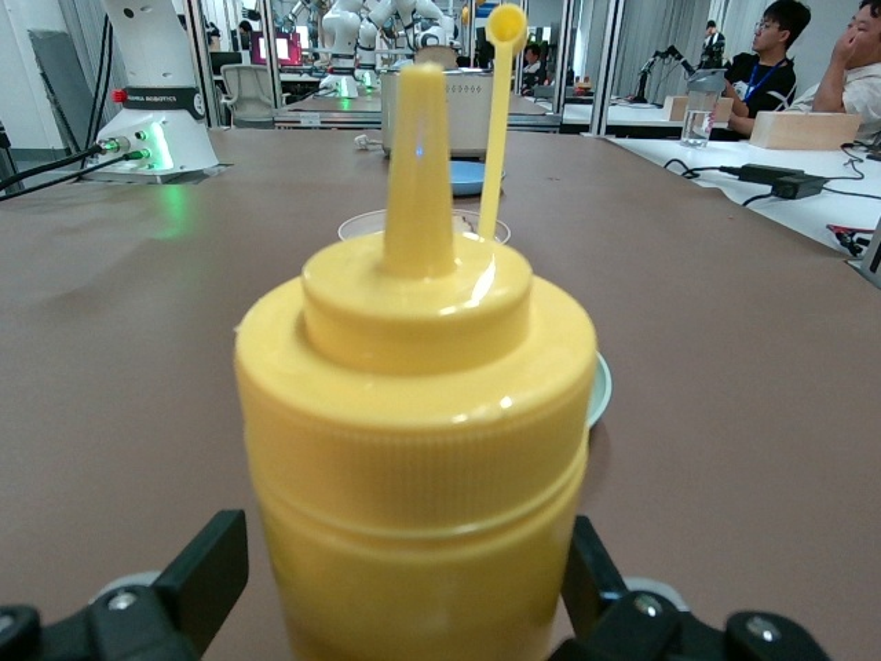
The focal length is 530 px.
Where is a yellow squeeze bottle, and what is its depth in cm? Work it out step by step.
Location: (415, 375)
Endpoints: (236, 362), (595, 362)
Size in pixels = 595 − 236 = 359 px
Real size ≈ 5.6 cm
Distance = focal length × real size / size in pixels = 530 × 5.6 / 359 = 8.3 cm
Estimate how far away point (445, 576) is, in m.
0.083
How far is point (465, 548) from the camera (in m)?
0.082
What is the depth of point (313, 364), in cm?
7.7
